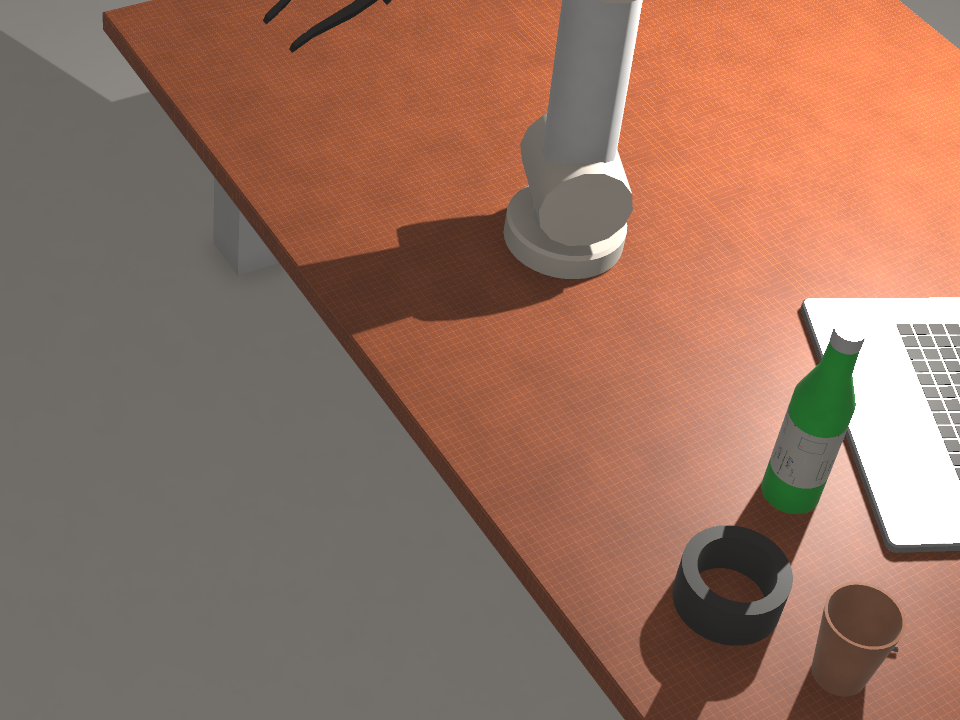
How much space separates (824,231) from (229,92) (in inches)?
28.72

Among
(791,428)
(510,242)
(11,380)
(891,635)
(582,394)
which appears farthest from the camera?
(11,380)

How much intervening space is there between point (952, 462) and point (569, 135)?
52.3 centimetres

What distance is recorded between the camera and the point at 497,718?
2588 millimetres

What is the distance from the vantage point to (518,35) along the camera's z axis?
229.4 cm

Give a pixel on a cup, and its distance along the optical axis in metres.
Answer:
(861, 625), 1.635 metres

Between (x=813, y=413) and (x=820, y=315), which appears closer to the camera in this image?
(x=813, y=413)

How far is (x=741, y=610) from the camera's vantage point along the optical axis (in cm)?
162.4

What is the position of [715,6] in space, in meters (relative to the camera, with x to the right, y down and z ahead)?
(0.317, -0.476, 2.393)

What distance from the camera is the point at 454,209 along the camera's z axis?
2.041 m

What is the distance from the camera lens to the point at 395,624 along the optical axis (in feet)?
8.804

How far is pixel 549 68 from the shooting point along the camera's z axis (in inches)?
88.65

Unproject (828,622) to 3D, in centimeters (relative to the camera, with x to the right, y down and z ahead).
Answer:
(30.8, 23.2, 157.3)

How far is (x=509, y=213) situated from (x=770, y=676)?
62.6 centimetres

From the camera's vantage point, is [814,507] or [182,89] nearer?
[814,507]

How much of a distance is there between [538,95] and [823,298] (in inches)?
18.18

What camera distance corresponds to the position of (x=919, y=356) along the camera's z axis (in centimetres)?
194.0

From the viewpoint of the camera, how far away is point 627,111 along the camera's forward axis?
2208mm
